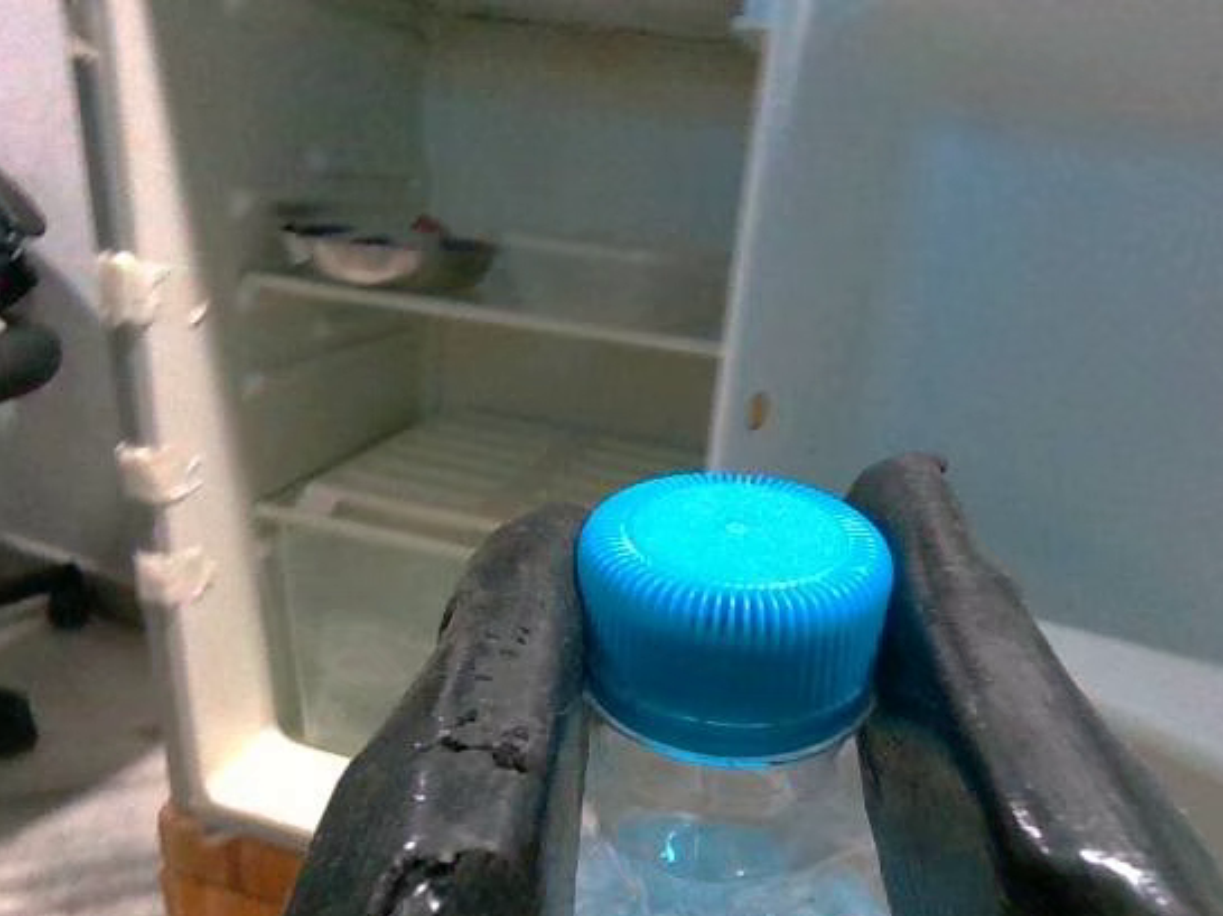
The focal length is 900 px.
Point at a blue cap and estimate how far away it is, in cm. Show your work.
Location: (733, 599)
Opposite edges: (582, 599), (880, 636)
Size in pixels = sqrt((880 - 582)^2 + (636 - 599)^2) = 300 px
True size: about 2.6 cm
Depth = focal length * true size / size in pixels = 900 * 2.6 / 300 = 7.8 cm
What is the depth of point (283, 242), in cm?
68.6
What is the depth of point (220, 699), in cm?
73.1
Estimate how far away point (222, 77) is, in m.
0.60
